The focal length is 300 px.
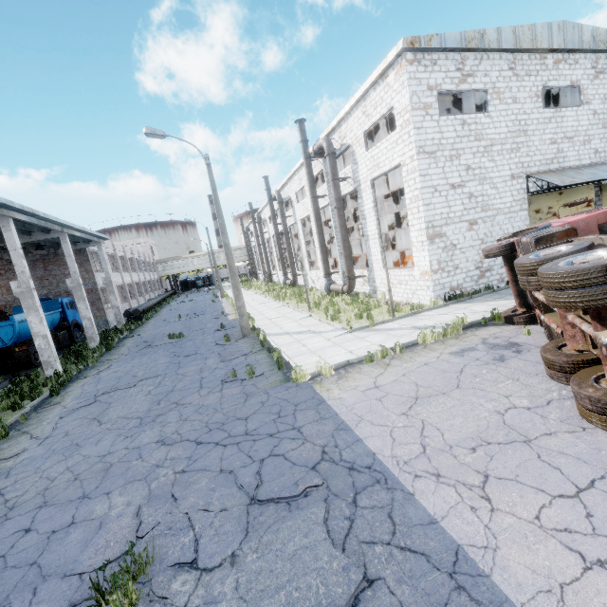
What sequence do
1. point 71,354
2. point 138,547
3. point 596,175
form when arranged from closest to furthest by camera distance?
point 138,547 < point 596,175 < point 71,354

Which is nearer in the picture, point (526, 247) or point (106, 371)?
point (526, 247)

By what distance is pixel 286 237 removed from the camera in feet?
105

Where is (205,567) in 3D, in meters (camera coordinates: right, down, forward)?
(-1.23, 3.31, 3.81)

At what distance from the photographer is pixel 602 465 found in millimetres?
4176

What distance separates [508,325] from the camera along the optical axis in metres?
10.1

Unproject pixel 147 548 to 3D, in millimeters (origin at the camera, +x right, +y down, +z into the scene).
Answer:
(-2003, 3148, 3896)

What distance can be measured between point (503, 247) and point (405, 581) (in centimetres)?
946

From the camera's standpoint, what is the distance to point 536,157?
15.5m

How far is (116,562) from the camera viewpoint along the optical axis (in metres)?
4.11

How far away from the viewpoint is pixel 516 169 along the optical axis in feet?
49.9

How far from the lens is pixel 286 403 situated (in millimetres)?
7656

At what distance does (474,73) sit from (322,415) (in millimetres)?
16634

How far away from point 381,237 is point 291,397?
41.4 ft

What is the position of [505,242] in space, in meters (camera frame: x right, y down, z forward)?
(6.54, -1.98, 9.84)

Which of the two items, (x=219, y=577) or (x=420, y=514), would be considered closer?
(x=219, y=577)

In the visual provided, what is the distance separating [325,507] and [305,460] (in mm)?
1168

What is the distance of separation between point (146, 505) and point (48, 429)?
6029mm

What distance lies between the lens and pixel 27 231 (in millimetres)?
18875

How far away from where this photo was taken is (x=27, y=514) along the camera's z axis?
5.40 meters

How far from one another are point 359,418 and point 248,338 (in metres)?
9.66

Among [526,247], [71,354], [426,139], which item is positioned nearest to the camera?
[526,247]

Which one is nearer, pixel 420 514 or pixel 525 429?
pixel 420 514
